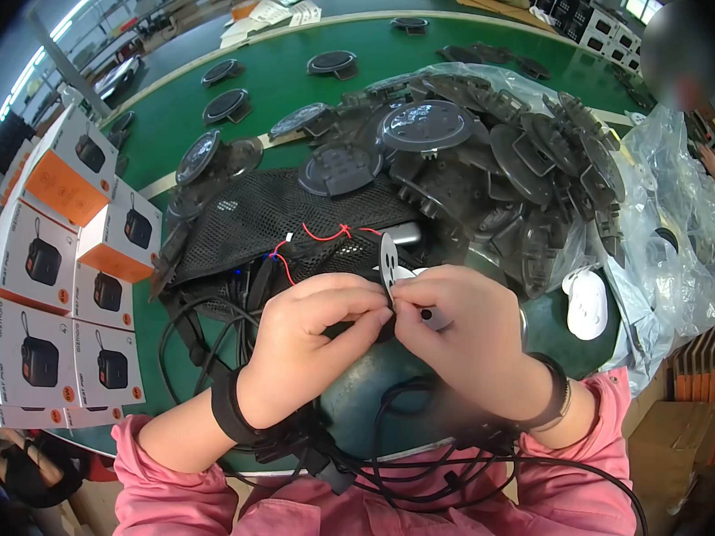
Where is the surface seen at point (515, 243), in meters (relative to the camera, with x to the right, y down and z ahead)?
(0.154, -0.024, 0.236)

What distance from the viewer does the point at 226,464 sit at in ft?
0.720

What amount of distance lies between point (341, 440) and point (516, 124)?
37.8 cm

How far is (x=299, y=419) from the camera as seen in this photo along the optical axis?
7.89 inches

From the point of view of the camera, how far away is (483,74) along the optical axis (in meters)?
0.301

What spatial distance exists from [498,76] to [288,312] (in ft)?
1.341

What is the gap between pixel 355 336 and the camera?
0.172 meters

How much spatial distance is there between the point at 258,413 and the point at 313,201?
190mm

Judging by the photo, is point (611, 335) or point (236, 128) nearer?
point (611, 335)

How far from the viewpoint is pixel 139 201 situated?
0.268 m

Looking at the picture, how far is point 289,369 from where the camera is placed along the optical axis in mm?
151

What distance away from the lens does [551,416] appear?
0.526 ft

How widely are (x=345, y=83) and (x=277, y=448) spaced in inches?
22.50

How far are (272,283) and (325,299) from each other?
9.8 centimetres

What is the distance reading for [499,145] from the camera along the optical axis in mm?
216

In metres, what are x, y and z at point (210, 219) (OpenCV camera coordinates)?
(-0.152, -0.051, 0.253)

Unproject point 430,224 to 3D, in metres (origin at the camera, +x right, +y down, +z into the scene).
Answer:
(0.067, -0.040, 0.245)

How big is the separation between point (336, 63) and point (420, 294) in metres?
0.443

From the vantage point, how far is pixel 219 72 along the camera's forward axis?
41.5cm

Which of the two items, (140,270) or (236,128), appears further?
(236,128)
